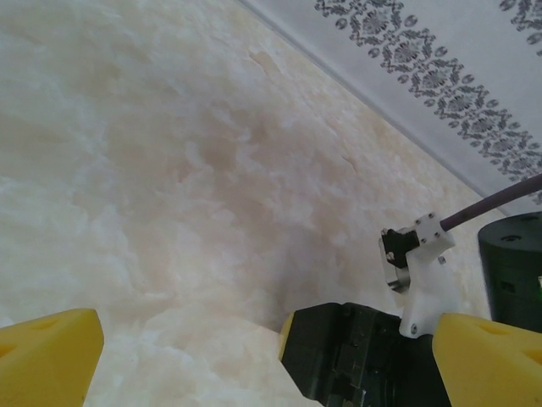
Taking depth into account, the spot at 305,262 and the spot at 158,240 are 5.5 inches apart.
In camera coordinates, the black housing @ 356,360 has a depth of 7.2 inches.
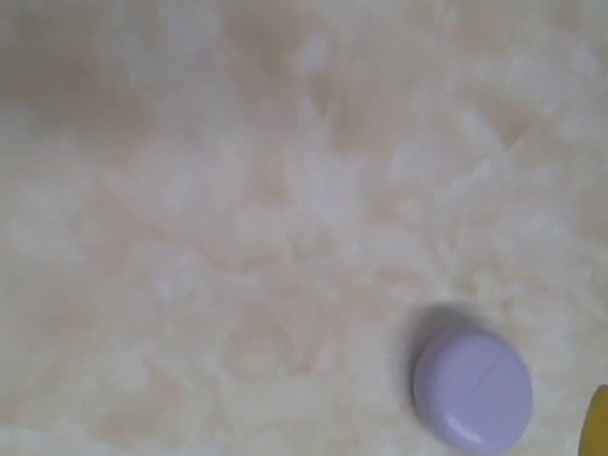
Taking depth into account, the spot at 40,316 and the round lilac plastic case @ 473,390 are 6.6 inches apart.
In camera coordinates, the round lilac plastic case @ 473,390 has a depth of 11.4 inches.
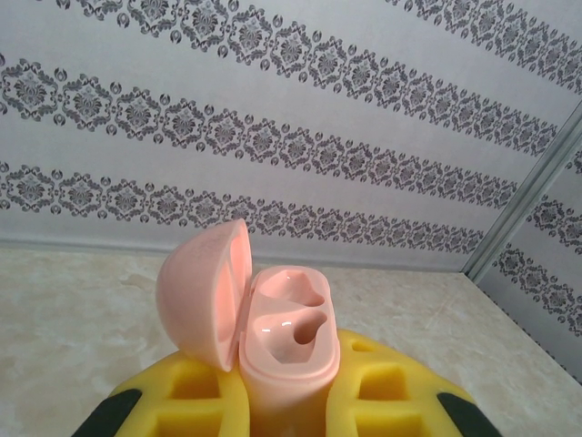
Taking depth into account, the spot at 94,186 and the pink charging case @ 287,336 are 20.0 inches apart.
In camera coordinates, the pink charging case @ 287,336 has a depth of 3.2 inches.
